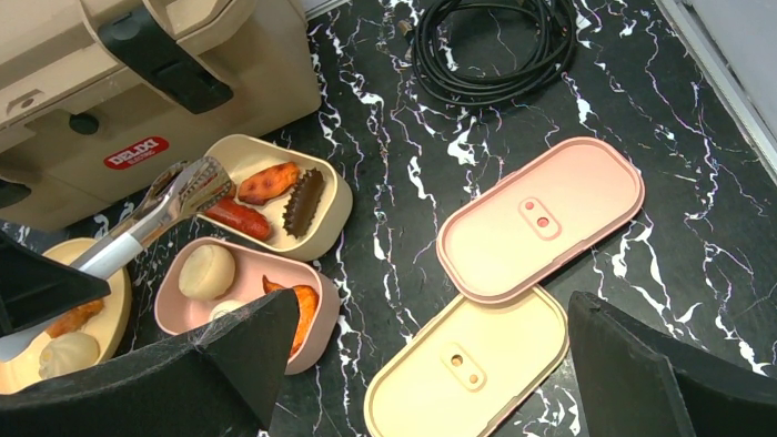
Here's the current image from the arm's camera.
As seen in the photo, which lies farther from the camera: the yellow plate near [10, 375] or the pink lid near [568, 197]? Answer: yellow plate
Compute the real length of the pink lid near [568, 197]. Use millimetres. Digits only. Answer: 186
